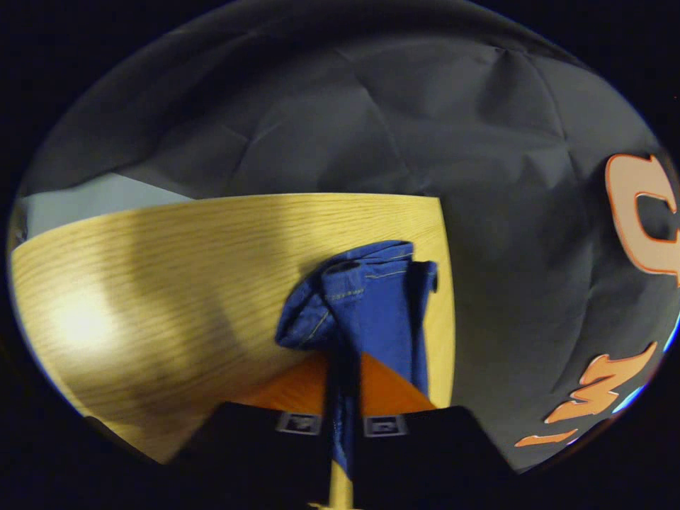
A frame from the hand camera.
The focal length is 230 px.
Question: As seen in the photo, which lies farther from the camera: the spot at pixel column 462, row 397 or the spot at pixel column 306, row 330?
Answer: The spot at pixel column 462, row 397 is the farther one.

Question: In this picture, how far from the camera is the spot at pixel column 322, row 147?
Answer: The depth is 46.5 cm.

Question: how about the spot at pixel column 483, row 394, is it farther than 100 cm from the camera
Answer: no

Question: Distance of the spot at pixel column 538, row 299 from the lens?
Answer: 34.0 cm or so.

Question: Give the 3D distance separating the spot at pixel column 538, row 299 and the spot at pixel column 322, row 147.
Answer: It comes to 61.7 cm.

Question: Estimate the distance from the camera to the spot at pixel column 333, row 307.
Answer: 12.7 cm, roughly.

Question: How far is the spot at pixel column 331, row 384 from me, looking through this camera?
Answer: It's 8.9 cm away.

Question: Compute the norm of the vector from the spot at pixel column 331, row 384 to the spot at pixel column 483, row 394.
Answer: About 68.9 cm, straight-line.

